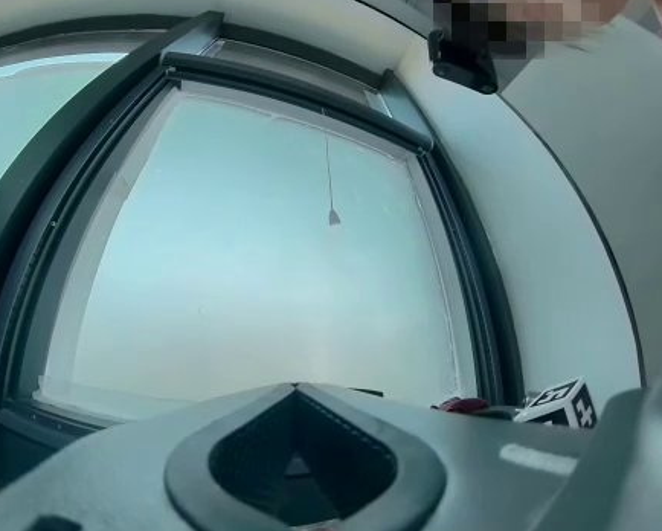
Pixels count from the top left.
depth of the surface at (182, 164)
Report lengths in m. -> 0.384
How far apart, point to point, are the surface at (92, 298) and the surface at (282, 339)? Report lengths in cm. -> 29.8
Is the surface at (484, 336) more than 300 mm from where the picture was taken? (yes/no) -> Yes.
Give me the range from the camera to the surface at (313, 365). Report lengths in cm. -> 34.5
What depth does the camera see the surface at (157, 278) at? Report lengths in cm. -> 28.4
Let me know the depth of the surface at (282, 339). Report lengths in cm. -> 33.9
